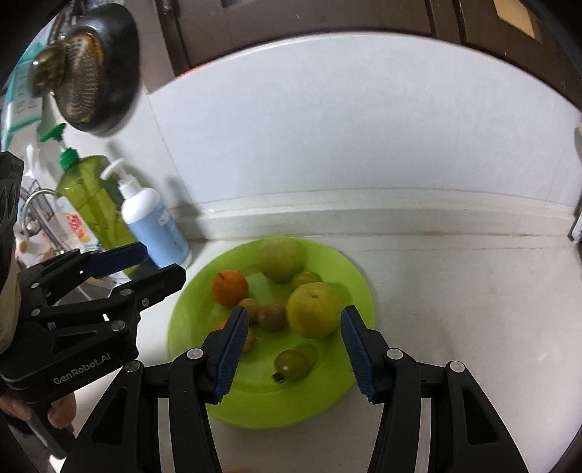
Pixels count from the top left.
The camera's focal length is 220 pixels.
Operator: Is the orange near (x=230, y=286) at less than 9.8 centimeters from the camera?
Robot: No.
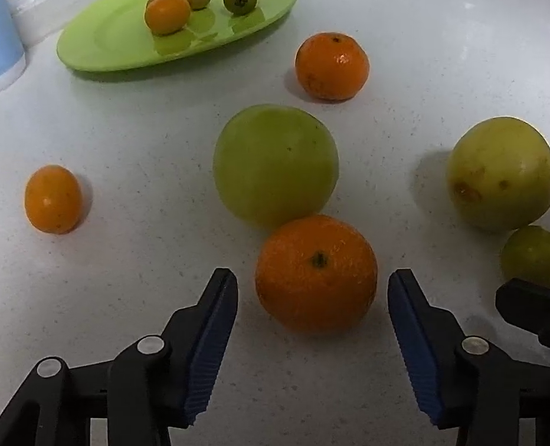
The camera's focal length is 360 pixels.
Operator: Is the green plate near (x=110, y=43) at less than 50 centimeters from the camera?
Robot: Yes.
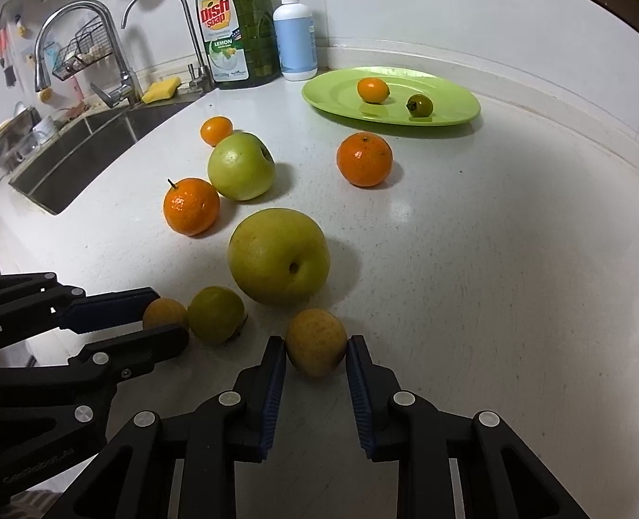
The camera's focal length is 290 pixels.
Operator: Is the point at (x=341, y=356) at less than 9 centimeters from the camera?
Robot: No.
